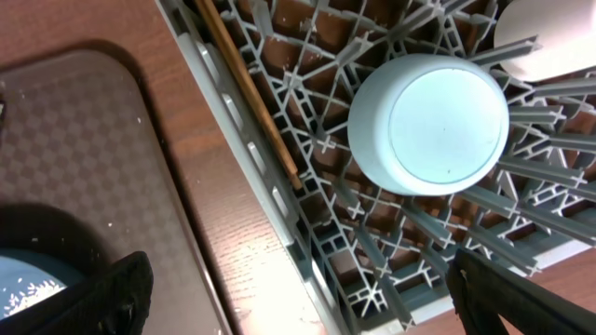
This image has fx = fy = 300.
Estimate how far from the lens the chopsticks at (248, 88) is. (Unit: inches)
about 10.6 inches
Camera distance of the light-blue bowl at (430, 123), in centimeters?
about 21.0 centimeters
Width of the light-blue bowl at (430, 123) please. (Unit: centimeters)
about 11.2 centimeters
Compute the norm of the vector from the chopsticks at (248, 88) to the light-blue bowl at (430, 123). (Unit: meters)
about 0.153 meters
